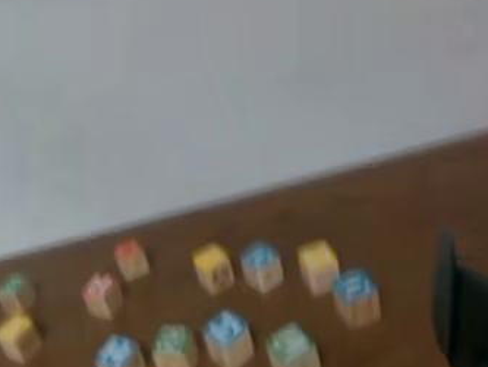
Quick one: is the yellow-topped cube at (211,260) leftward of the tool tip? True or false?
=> false
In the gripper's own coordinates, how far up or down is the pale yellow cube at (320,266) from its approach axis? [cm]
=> down 22.3 cm
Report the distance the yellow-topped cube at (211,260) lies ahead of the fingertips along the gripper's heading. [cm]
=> approx. 34.1 cm
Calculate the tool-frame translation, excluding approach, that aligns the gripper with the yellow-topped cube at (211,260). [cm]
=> right 3.1 cm and down 25.1 cm
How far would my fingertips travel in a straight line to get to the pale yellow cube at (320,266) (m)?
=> approx. 0.394 m
